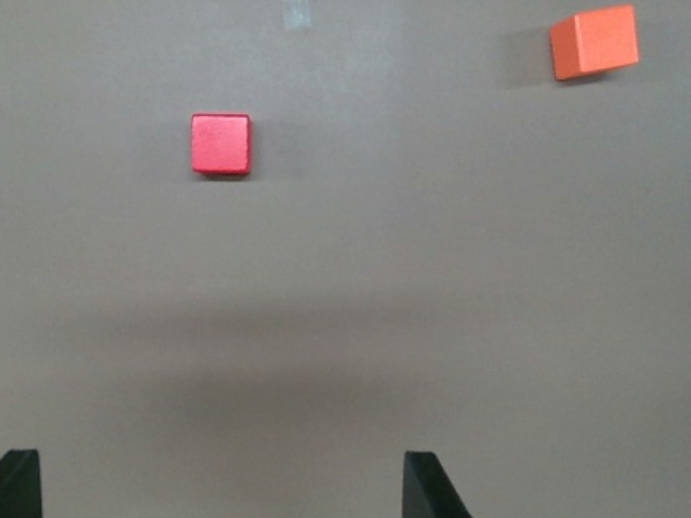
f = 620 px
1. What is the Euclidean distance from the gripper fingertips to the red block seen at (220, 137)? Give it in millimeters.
381
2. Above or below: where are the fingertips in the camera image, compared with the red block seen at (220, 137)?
below
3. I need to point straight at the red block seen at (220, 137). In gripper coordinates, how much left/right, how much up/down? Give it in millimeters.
left: 26 / up: 110
